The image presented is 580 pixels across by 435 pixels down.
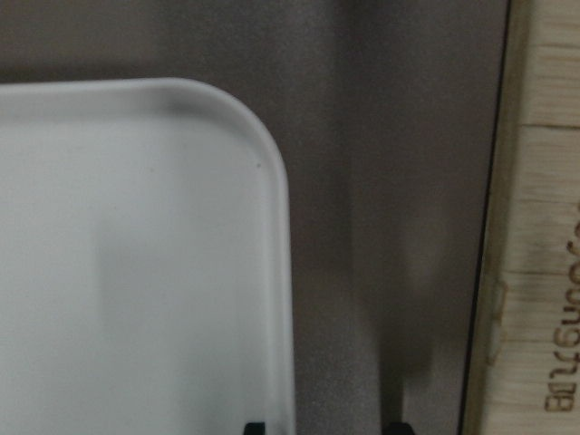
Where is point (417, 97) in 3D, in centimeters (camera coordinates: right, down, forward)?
(4.2, -3.9, 13.9)

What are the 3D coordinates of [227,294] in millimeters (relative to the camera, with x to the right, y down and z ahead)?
(-23, 27, 147)

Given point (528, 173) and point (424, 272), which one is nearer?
point (528, 173)

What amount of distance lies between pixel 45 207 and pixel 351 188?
104 millimetres

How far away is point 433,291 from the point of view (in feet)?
0.49

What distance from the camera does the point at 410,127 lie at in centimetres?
14.0

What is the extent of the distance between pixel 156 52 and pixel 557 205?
0.14 metres

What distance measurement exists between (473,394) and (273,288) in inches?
3.10

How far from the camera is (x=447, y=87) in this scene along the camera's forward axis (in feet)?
0.45

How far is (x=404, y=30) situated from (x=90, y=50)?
0.336 ft

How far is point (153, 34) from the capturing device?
0.444ft

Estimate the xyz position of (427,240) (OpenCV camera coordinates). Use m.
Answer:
(0.047, 0.009, 0.146)

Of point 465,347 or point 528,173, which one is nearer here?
point 528,173

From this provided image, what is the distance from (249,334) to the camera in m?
0.15

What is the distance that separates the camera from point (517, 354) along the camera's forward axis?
0.14m

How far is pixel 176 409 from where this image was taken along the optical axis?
0.15 meters

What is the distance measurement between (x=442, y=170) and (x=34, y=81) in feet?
0.46

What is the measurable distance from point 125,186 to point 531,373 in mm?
148

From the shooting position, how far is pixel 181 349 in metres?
0.15

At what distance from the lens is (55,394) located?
0.15m
